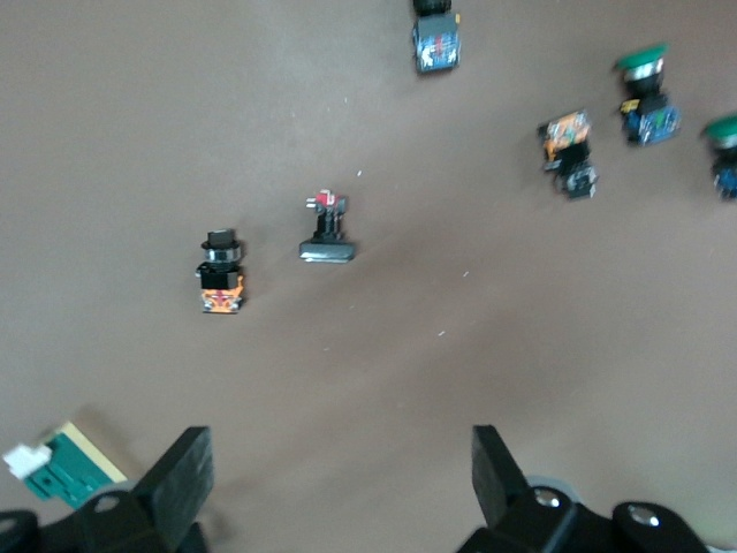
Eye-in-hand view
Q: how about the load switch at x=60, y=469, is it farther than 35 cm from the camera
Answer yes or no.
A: Yes
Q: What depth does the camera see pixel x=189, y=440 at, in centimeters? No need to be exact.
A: 14 cm
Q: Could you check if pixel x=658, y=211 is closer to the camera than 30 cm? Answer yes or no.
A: No
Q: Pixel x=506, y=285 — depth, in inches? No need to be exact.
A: 18 in
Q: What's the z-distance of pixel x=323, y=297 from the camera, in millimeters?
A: 448 mm
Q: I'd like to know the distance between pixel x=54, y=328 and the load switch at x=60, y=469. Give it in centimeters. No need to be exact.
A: 14 cm
